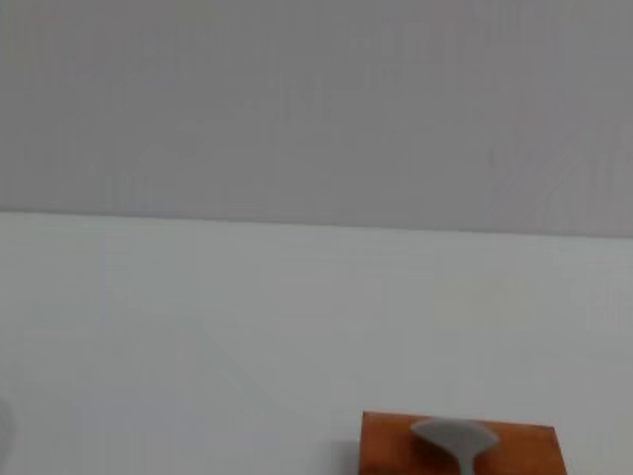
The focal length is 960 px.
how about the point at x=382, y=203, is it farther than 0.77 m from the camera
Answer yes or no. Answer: no
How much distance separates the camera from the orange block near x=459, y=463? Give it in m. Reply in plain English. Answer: The camera is separated from the orange block near x=459, y=463 by 0.279 m.
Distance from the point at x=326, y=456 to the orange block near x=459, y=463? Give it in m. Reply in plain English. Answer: Measured point to point, the orange block near x=459, y=463 and the point at x=326, y=456 are 0.049 m apart.
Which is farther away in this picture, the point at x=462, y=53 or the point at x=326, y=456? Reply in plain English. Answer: Out of the point at x=462, y=53 and the point at x=326, y=456, the one further from the camera is the point at x=462, y=53.
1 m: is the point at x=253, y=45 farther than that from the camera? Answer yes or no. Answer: no
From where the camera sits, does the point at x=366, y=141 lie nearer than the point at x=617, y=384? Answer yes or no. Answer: no
